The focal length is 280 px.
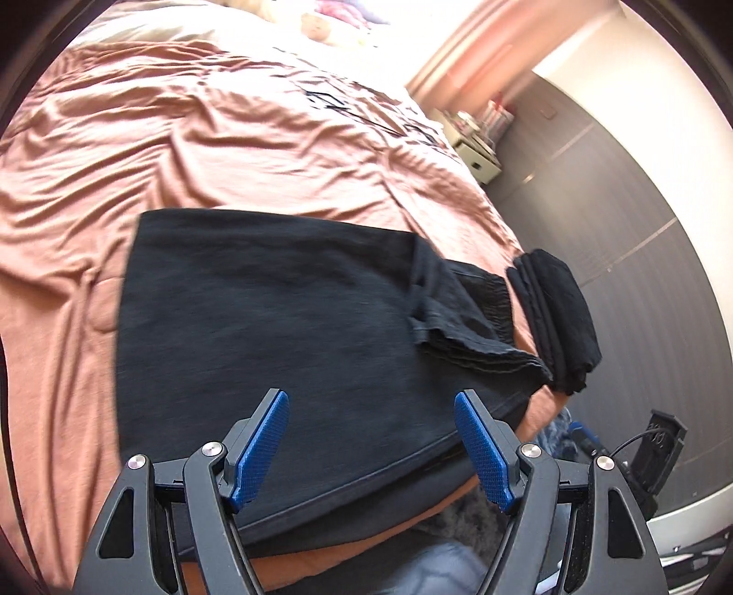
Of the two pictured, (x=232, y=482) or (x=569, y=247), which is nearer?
(x=232, y=482)

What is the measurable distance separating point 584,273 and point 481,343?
131.5 centimetres

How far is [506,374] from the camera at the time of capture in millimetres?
329

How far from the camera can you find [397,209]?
0.450m

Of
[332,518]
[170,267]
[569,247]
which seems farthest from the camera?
[569,247]

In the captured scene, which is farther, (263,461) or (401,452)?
(401,452)

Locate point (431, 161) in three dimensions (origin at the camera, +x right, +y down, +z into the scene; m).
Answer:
(0.146, -0.360, 0.568)

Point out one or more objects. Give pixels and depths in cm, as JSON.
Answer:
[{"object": "rumpled rust-pink bedspread", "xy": [192, 137], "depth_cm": 28.7}]

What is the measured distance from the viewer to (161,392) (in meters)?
0.157

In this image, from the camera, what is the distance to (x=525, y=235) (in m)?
1.404

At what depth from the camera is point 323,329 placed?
253mm

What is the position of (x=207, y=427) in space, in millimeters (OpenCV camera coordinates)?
(-115, 79, 166)

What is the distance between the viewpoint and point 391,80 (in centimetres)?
82.3

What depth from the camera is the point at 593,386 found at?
3.581ft

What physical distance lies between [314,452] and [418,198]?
48.3cm

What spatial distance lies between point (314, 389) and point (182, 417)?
10.8 cm

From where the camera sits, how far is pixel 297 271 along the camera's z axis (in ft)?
0.864

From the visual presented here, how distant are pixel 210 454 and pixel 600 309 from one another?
5.233ft
